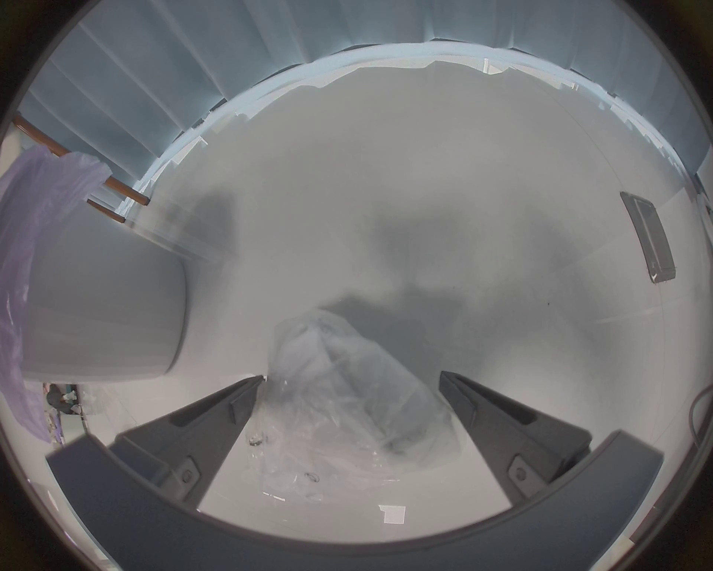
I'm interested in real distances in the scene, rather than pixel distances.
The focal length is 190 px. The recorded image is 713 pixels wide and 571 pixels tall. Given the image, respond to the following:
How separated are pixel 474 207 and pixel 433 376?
0.135 m

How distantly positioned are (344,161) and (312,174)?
38mm

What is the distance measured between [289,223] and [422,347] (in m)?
0.160

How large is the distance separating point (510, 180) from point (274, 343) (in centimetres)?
25.5

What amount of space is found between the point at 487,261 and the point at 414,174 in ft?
0.329

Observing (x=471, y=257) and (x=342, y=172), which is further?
(x=342, y=172)

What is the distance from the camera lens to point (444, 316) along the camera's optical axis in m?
0.123

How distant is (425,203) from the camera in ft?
0.483

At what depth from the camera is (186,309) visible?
0.191m

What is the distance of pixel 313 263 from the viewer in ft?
0.523

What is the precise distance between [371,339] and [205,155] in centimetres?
52.2

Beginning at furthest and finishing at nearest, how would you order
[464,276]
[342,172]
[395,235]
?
[342,172]
[395,235]
[464,276]

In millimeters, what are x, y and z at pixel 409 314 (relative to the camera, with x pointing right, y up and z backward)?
(37, -19, -130)

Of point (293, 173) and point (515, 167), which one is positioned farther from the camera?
point (293, 173)

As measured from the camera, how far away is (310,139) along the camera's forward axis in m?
0.211

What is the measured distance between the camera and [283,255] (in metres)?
0.170

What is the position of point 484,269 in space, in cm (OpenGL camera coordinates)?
(9.3, 1.3, -12.3)

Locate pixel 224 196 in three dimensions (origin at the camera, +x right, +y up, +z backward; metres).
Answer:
(-0.190, 0.131, -0.229)

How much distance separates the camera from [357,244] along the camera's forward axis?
0.502 feet

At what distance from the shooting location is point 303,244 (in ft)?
0.547

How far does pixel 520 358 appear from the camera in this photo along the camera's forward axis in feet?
0.334

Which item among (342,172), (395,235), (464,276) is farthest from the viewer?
(342,172)

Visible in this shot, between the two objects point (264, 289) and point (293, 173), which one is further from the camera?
point (293, 173)
